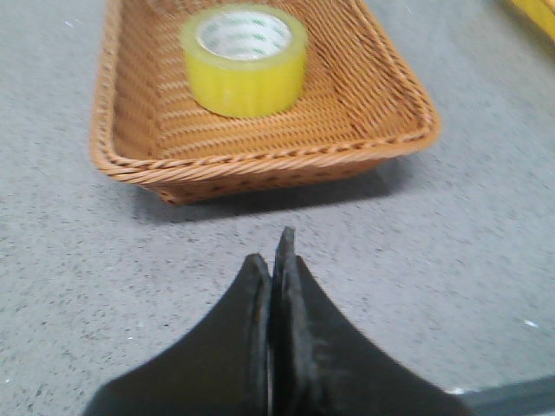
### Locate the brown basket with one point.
[261, 159]

